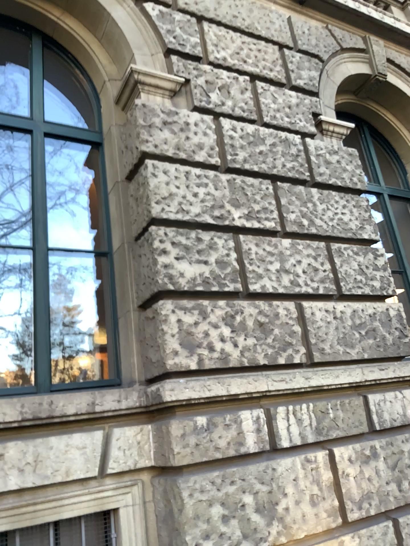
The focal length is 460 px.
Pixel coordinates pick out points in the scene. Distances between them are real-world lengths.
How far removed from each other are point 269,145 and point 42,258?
6.61ft

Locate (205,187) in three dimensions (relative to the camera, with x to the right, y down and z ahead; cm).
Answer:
(1, -58, 331)

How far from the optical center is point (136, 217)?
9.96ft

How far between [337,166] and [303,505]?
8.99 ft

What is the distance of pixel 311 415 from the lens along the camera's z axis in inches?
121

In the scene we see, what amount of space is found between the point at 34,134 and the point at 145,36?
3.87 feet

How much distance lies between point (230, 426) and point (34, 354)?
1328mm

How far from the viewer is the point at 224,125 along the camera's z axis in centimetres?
365

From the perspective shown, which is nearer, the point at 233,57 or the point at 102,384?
the point at 102,384

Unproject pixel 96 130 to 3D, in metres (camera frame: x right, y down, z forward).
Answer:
(-0.95, -1.21, 4.03)

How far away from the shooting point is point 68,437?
2.60m

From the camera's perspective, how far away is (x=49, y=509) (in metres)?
2.46

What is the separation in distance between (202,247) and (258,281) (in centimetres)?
47

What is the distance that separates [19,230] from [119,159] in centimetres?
89

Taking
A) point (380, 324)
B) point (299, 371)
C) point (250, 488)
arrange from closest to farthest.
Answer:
point (250, 488), point (299, 371), point (380, 324)

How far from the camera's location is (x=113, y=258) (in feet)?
11.0

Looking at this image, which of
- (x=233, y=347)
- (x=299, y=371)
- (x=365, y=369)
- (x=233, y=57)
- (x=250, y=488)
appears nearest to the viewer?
(x=250, y=488)

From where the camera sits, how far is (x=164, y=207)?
308 centimetres

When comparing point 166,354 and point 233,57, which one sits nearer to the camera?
point 166,354

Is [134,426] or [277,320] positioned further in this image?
[277,320]

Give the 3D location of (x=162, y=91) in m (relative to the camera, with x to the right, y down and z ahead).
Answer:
(-0.32, -1.34, 3.49)

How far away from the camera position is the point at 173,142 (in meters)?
3.33

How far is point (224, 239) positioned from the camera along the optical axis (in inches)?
128
